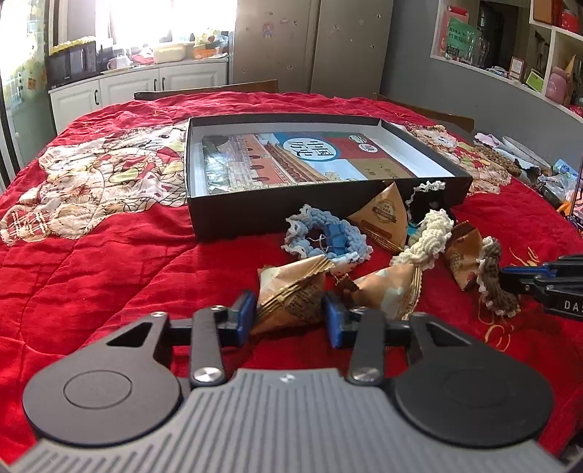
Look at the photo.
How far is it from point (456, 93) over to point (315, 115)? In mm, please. about 1099 mm
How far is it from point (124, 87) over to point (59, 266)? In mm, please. about 1801 mm
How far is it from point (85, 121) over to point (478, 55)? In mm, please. about 1592 mm
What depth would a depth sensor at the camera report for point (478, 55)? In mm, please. about 877 mm
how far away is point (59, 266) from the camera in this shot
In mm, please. about 168 mm
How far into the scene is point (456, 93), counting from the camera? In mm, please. about 1005 mm
